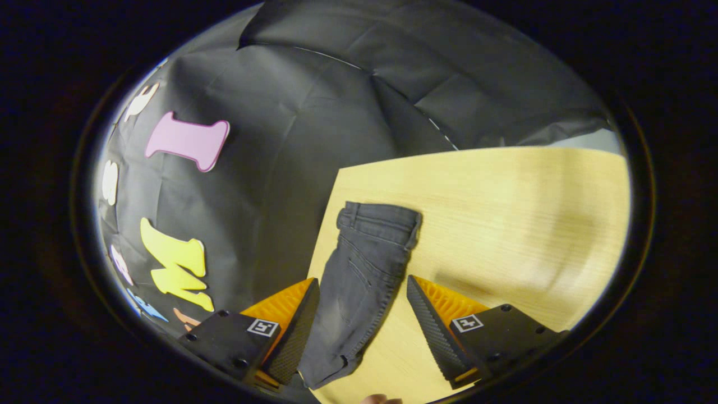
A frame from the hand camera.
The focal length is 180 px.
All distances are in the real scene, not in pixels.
The estimated distance from pixel (288, 181) to pixel (213, 176) is 0.229 m.
The camera depth at pixel (391, 102) is 0.545 m.
Taking depth into account, pixel (391, 102) and pixel (216, 263) are 0.843 m apart.
The Euclidean distance from pixel (324, 247) to pixel (369, 96) measures 0.562 m.
The range from the camera to pixel (213, 176) is 0.367 m.
Pixel (369, 96) appears at a camera distance of 0.501 m.
